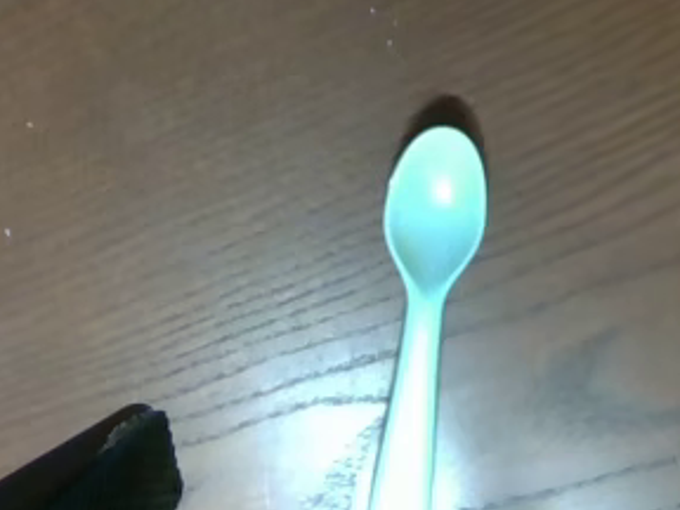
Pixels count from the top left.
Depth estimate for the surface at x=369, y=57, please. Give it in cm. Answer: approximately 24.4 centimetres
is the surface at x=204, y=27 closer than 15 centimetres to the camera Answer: no
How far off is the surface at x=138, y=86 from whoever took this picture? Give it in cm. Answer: approximately 25.5 centimetres
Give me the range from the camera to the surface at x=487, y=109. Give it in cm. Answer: approximately 24.4 centimetres
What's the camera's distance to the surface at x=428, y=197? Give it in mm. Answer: approximately 244 millimetres
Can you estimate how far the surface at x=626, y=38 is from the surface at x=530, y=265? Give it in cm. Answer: approximately 8.1 centimetres
